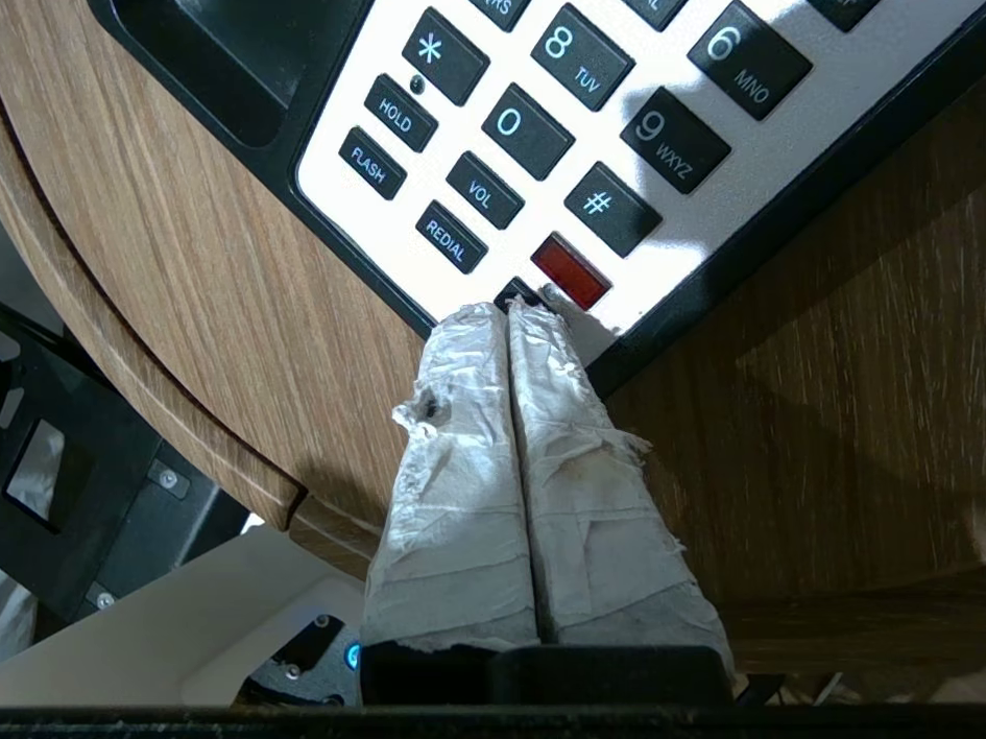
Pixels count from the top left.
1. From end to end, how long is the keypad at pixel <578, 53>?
roughly 15 mm
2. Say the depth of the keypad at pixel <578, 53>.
roughly 108 mm
